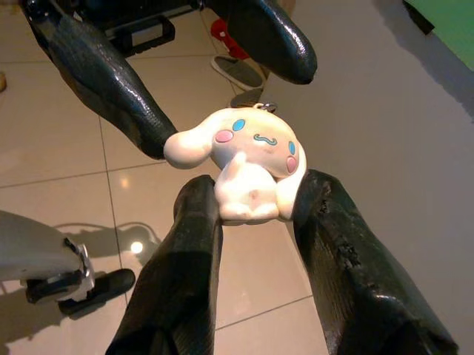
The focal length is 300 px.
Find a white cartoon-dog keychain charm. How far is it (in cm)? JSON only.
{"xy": [249, 159], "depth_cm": 8.9}
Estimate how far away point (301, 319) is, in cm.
83.2
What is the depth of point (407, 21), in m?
0.489
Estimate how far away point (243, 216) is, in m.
0.087
